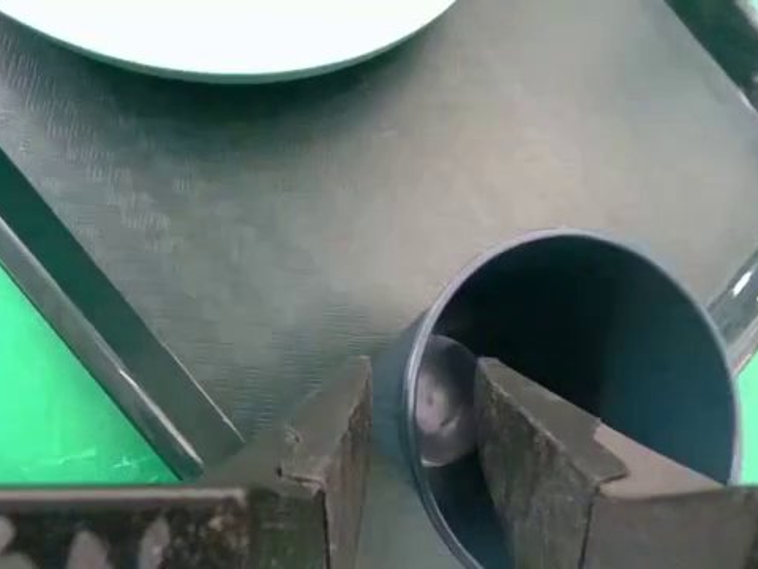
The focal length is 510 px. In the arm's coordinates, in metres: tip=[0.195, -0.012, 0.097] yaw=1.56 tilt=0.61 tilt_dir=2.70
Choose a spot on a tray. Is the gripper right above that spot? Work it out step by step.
Tray: at (269, 214)
Where the gripper would land: (327, 385)
Offset right in the picture ≈ -0.027 m
Offset up in the picture ≈ 0.074 m
Picture right, in the arm's axes = (cos(yaw), sin(yaw)) = (cos(1.56), sin(1.56)) = (0.011, 1.000)
Picture up, in the arm's axes = (-sin(yaw), cos(yaw)) = (-1.000, 0.011)
Move = offset right × picture right + offset up × picture up = -0.027 × (0.011, 1.000) + 0.074 × (-1.000, 0.011) = (-0.074, -0.026) m
Target = tip + move = (0.195, -0.012) + (-0.074, -0.026) = (0.121, -0.038) m
Distance to move = √((-0.074)² + (-0.026)²) = 0.078 m
Lined up (within 0.02 m)? 0.078 ≥ 0.02, so no
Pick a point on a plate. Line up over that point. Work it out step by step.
Plate: at (202, 40)
Where the gripper would land: (327, 385)
Offset right in the picture ≈ -0.057 m
Offset up in the picture ≈ 0.132 m
Picture right, in the arm's axes = (cos(yaw), sin(yaw)) = (cos(1.56), sin(1.56)) = (0.011, 1.000)
Picture up, in the arm's axes = (-sin(yaw), cos(yaw)) = (-1.000, 0.011)
Move = offset right × picture right + offset up × picture up = -0.057 × (0.011, 1.000) + 0.132 × (-1.000, 0.011) = (-0.133, -0.056) m
Target = tip + move = (0.195, -0.012) + (-0.133, -0.056) = (0.062, -0.068) m
Distance to move = √((-0.133)² + (-0.056)²) = 0.144 m
Lined up already (within 0.02 m)? 0.144 ≥ 0.02, so no
